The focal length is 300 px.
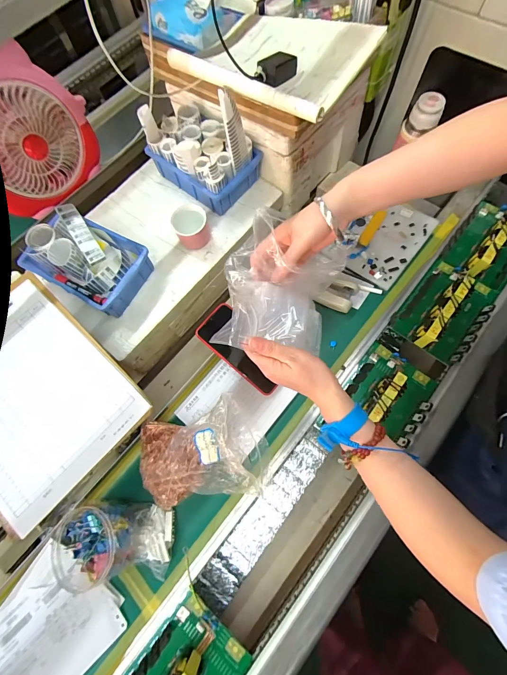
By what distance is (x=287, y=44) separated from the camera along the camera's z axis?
1.541 ft

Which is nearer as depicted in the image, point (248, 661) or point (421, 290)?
point (248, 661)

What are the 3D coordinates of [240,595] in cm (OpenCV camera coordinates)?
(-2.2, 44.4, 52.3)

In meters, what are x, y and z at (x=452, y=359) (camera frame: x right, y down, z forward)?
(0.335, 0.036, 0.512)

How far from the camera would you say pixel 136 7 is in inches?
37.76

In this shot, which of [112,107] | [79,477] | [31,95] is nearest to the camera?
[79,477]

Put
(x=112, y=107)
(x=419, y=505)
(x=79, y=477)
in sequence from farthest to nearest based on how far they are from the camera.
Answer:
(x=112, y=107) > (x=79, y=477) > (x=419, y=505)

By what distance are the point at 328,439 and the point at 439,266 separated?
45.9 cm

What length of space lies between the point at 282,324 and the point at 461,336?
0.380 m

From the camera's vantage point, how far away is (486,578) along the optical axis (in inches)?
9.47

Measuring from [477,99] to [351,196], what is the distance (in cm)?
84.7

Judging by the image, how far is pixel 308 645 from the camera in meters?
0.404

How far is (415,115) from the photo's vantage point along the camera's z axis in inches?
22.09

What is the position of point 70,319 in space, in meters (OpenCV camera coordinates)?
(-0.273, -0.027, 0.454)

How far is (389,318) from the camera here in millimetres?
550

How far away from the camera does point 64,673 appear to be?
1.300ft

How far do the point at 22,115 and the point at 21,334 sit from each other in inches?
15.33

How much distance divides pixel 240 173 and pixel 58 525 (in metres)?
0.640

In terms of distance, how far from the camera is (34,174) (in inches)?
22.88

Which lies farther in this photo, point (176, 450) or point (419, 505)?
point (176, 450)

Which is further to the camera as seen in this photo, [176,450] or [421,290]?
[421,290]

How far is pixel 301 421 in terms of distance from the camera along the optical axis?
0.497m

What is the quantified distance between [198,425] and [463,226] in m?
0.627
